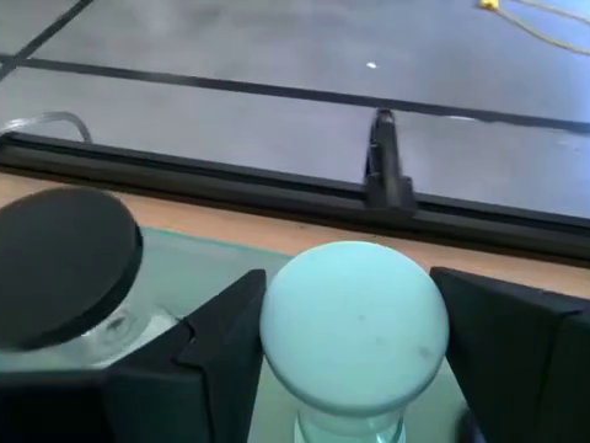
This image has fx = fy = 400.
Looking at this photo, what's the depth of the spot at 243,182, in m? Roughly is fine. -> About 0.23 m
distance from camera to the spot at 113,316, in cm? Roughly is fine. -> About 12 cm
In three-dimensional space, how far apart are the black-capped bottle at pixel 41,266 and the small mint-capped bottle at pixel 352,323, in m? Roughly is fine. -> About 0.08 m
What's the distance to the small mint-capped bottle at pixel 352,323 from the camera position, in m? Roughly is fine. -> About 0.09 m
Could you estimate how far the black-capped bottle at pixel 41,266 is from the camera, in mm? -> About 102 mm
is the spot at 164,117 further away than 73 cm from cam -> Yes
